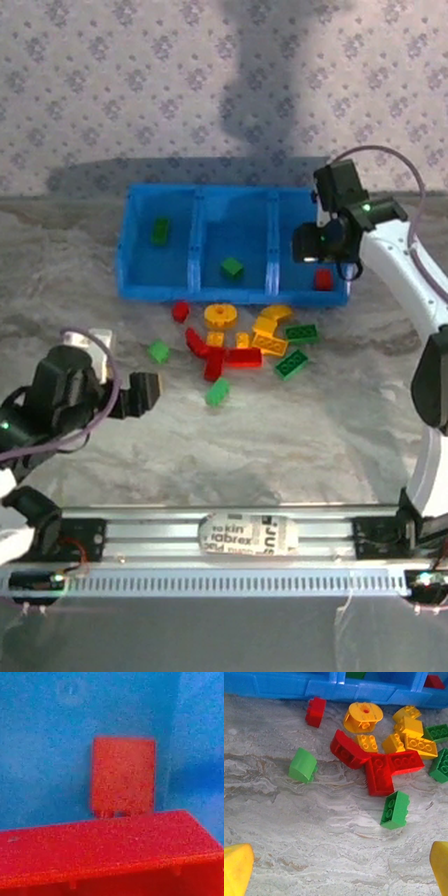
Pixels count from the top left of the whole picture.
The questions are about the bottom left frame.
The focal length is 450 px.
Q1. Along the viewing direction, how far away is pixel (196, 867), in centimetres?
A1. Roughly 7.4 cm.

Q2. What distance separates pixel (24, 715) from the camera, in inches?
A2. Close to 10.3 in.

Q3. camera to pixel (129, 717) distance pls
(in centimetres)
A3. The camera is 26.8 cm from pixel (129, 717).

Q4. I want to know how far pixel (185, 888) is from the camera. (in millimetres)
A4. 76 mm.

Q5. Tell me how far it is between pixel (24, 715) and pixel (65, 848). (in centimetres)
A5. The distance is about 19.7 cm.

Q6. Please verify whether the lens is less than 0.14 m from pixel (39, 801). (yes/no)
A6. No

